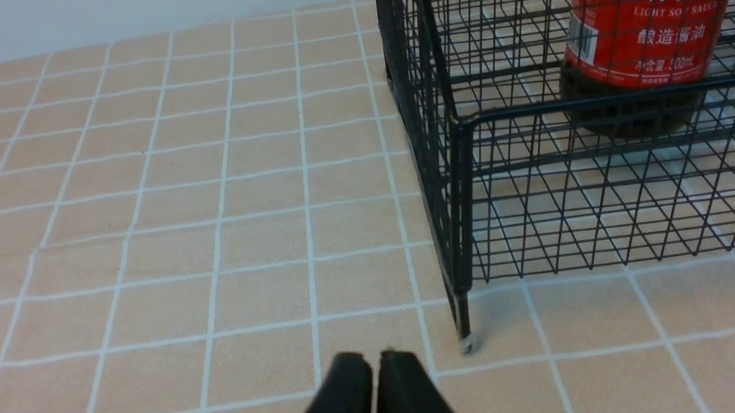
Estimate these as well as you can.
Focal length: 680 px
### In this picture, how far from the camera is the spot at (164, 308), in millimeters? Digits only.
328

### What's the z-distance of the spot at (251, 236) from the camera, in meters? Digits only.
0.364

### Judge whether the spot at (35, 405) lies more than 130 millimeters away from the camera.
yes

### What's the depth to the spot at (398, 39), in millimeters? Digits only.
350

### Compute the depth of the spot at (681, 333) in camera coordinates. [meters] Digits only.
0.288

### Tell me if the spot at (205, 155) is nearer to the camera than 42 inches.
yes

